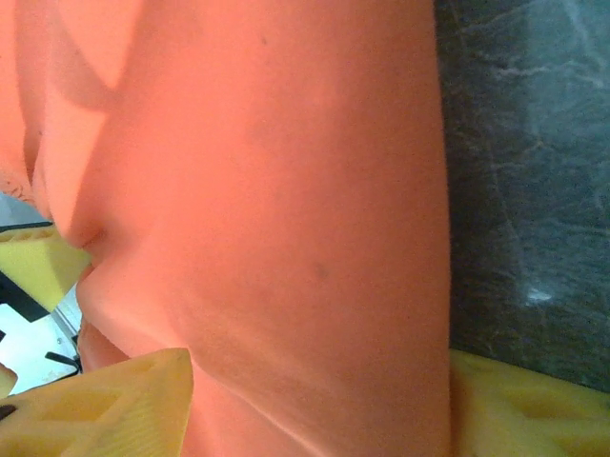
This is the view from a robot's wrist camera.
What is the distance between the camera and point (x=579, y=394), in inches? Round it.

3 inches or so.

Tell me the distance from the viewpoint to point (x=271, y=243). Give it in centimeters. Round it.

It's 8 centimeters away.

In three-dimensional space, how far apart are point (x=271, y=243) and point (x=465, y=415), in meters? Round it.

Close to 0.05 meters.

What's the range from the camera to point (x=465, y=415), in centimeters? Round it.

I'd say 7 centimeters.

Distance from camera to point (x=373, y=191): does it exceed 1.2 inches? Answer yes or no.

Yes

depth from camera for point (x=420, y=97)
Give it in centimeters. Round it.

It's about 6 centimeters away.

